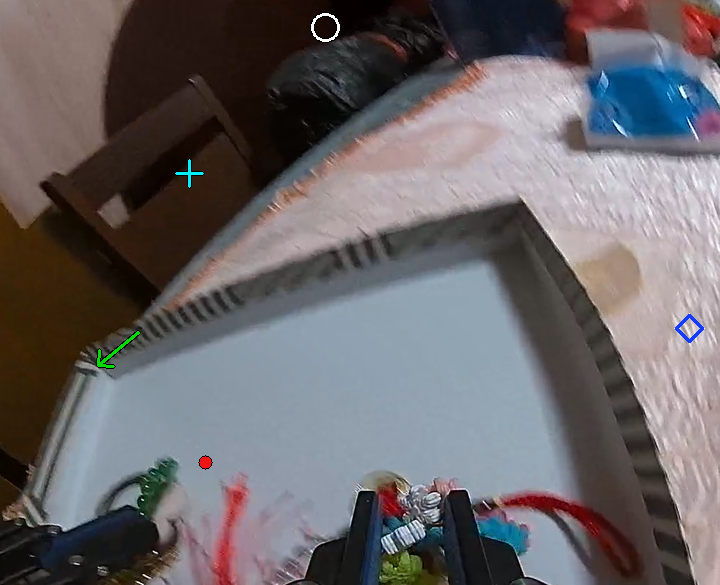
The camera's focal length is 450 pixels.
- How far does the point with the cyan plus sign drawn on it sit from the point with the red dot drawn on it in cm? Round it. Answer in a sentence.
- As the crow flies, the point with the red dot drawn on it to the point with the cyan plus sign drawn on it is 69 cm.
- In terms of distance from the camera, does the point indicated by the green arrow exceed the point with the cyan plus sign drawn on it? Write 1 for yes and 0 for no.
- 0
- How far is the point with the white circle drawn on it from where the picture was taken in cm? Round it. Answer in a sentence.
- The photo places the point with the white circle drawn on it at a depth of 119 cm.
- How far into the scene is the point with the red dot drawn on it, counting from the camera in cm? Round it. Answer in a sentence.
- From the viewpoint of this photo, the point with the red dot drawn on it is 22 cm away.
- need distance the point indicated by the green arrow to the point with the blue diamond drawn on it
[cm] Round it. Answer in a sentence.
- Straight-line distance, the point indicated by the green arrow to the point with the blue diamond drawn on it: 39 cm.
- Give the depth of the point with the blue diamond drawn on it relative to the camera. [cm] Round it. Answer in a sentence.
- The distance from the camera to the point with the blue diamond drawn on it is 17 cm.
